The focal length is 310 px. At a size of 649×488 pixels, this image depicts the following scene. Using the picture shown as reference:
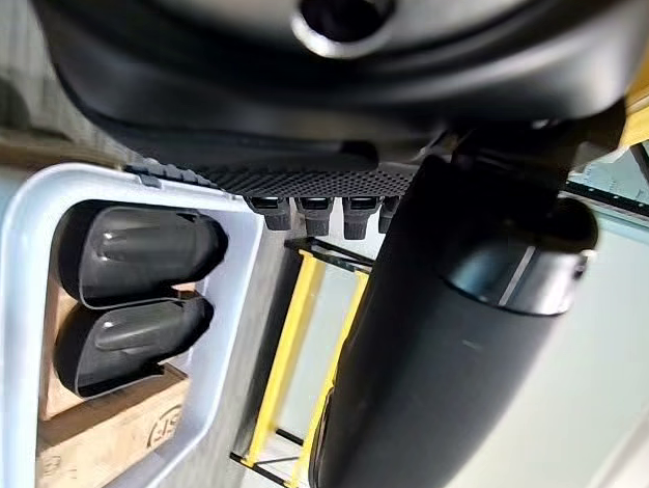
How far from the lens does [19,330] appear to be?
30.5cm

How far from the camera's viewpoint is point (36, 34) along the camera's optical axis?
0.590m

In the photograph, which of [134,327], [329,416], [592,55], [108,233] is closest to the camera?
[592,55]

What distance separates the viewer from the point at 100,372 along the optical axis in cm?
45.9

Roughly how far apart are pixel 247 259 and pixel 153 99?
0.631 m

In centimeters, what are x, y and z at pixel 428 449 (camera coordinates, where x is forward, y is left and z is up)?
(7.3, -2.5, -5.0)

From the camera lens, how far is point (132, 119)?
0.059m

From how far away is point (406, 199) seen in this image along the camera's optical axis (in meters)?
0.064

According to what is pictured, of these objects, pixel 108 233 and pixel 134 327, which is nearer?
pixel 108 233

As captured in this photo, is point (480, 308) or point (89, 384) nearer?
point (480, 308)

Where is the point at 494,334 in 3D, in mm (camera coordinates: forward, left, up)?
(58, -32, -17)

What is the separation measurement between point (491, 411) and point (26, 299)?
0.386m

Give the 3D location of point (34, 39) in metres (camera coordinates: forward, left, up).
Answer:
(0.589, 0.514, 0.361)

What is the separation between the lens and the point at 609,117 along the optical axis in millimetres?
47

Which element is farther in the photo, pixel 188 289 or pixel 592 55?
pixel 188 289

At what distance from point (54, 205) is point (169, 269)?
240 mm

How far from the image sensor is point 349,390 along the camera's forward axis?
0.079m

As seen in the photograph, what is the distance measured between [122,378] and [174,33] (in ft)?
1.946

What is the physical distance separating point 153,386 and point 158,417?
6.3 centimetres

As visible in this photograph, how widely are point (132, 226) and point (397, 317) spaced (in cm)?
45.5

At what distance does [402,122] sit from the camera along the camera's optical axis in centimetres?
5.1

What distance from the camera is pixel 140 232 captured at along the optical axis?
1.465 ft

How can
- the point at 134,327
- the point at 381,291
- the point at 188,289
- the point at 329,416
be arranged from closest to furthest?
the point at 381,291 < the point at 329,416 < the point at 134,327 < the point at 188,289
